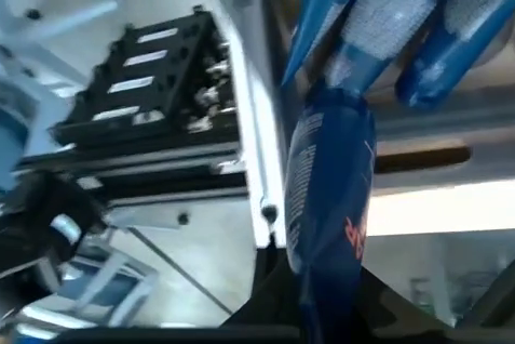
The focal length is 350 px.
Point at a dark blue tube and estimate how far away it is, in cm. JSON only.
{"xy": [472, 20], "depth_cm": 15.4}
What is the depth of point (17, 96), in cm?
77.8
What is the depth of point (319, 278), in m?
0.074
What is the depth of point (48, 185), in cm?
31.0
